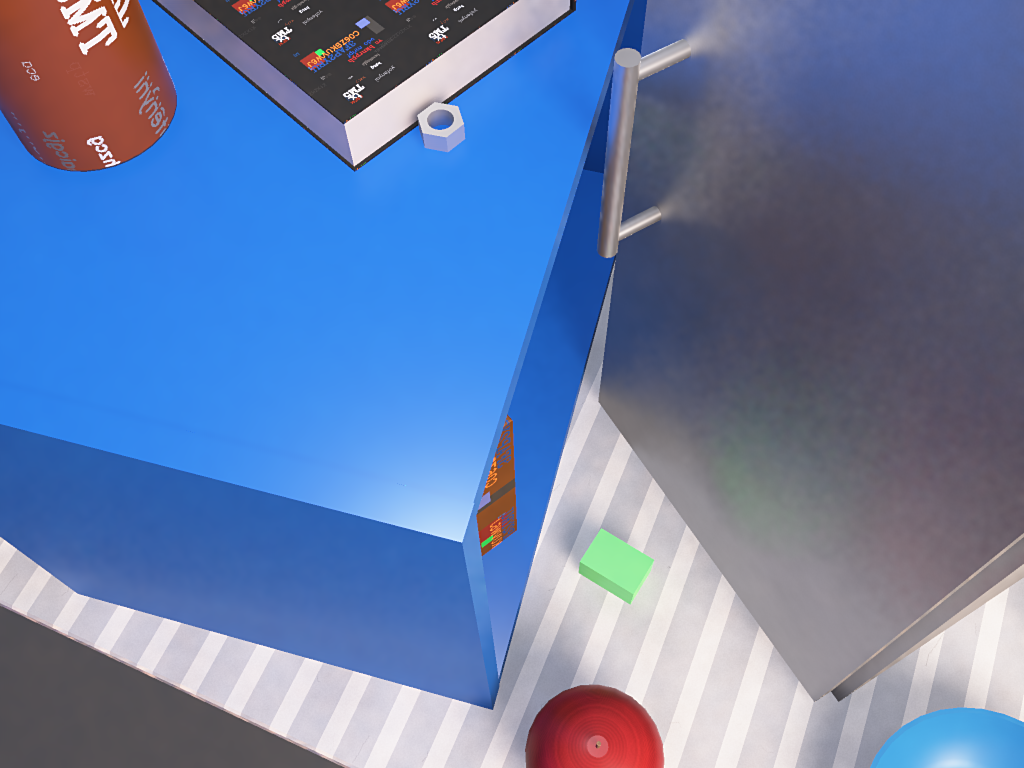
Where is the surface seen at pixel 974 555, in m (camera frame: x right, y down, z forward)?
(0.189, 0.070, 0.413)

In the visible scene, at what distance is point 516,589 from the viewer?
683 mm

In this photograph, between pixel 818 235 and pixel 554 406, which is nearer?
pixel 818 235

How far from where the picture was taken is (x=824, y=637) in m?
0.591

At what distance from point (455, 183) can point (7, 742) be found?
1158 millimetres

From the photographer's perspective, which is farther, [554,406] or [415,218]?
[554,406]

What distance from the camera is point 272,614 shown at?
584 millimetres

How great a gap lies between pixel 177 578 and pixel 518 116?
12.47 inches

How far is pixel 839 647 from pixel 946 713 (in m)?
0.102

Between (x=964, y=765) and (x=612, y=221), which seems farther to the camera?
(x=964, y=765)

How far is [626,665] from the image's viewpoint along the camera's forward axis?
67.3cm

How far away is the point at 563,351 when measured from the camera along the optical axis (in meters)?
0.770

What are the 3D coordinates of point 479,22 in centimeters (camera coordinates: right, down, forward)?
(-1.5, -16.4, 45.9)

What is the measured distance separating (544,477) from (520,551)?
58mm

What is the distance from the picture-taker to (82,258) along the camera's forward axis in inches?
17.33

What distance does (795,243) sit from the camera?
0.421 m

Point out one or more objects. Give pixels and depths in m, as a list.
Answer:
- nut (438, 118): 0.469 m

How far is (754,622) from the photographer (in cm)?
68.5
